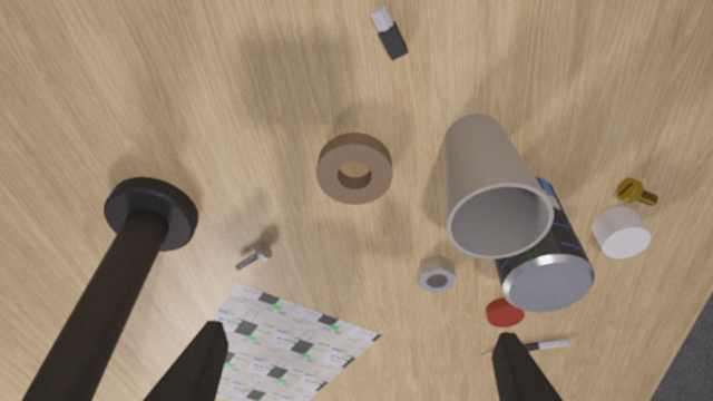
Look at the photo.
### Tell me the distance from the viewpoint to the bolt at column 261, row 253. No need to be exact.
Approximately 50 cm

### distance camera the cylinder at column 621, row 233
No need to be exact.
Approximately 45 cm

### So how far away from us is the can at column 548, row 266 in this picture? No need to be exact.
Approximately 36 cm

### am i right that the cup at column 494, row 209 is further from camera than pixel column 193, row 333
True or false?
False

